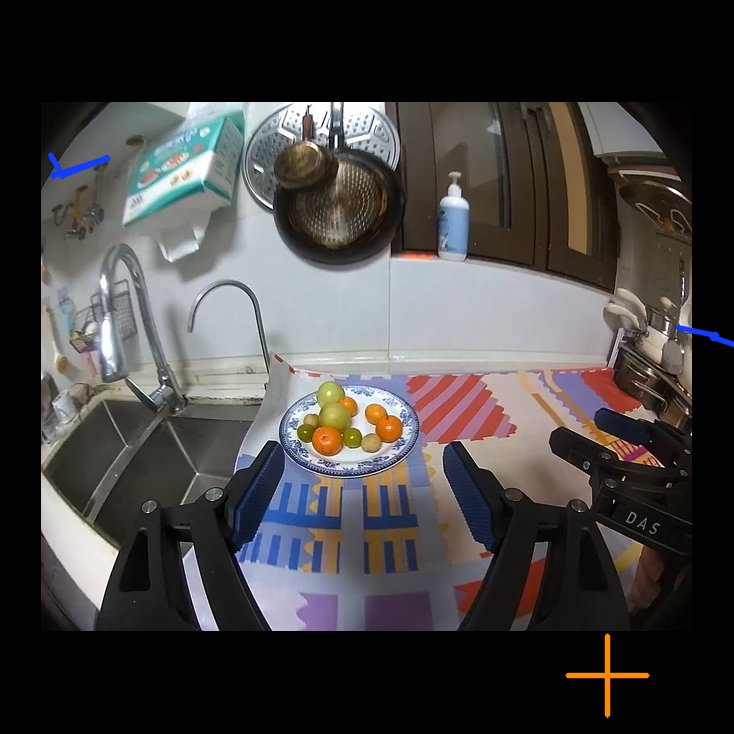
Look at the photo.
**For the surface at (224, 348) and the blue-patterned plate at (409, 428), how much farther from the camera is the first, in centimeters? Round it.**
Seen from the camera, the surface at (224, 348) lies further off than the blue-patterned plate at (409, 428) by about 13 centimetres.

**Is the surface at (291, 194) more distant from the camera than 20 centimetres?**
yes

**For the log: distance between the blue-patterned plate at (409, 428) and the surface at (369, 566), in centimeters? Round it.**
The straight-line distance between the blue-patterned plate at (409, 428) and the surface at (369, 566) is 22 centimetres.

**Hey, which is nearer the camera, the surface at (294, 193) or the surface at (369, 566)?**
In this photo, of the surface at (294, 193) and the surface at (369, 566), the one closer to the camera is the surface at (369, 566).

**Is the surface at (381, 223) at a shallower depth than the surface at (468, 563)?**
no

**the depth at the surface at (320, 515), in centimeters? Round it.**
The camera depth at the surface at (320, 515) is 26 centimetres.

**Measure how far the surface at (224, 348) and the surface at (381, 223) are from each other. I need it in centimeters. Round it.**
A straight line from the surface at (224, 348) to the surface at (381, 223) would be 42 centimetres long.

